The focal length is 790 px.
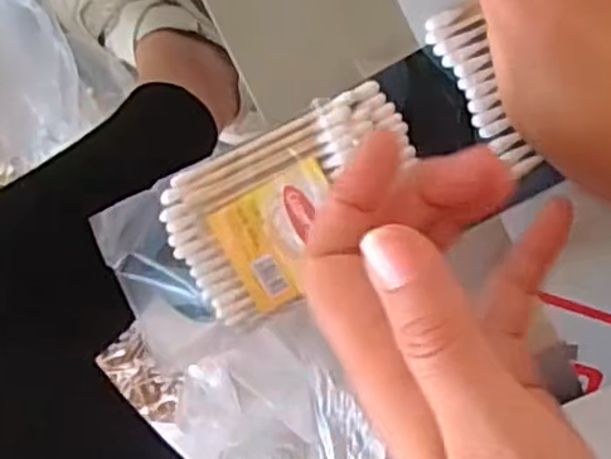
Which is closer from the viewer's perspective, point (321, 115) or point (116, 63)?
point (321, 115)

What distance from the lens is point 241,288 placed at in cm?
27.6

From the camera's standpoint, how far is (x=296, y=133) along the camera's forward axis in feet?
0.884

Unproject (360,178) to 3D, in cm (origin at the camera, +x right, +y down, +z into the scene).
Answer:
(1.6, -1.4, 22.3)

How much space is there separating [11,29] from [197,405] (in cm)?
29.8

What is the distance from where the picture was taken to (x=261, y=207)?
271 millimetres

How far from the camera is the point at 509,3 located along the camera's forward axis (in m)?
0.228

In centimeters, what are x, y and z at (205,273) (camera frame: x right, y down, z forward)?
(-3.5, 1.5, 27.7)

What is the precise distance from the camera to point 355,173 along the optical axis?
0.729 ft

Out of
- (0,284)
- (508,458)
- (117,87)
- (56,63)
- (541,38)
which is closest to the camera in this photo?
(508,458)

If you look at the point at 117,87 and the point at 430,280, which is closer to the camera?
the point at 430,280

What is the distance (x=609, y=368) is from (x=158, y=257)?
164 mm

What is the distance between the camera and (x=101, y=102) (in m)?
0.654

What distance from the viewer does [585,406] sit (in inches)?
29.18

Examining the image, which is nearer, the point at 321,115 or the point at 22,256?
the point at 321,115

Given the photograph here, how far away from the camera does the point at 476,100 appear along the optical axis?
0.265 m

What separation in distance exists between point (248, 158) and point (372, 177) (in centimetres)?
6.2

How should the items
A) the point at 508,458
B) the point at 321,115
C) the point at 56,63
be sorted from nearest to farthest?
the point at 508,458
the point at 321,115
the point at 56,63

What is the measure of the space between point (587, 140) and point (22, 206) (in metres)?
0.302

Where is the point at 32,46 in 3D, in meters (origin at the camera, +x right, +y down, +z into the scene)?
(-0.187, -0.125, 0.546)

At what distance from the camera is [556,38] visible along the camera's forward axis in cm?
22.2

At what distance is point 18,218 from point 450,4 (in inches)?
10.24

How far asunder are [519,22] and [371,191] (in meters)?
0.065
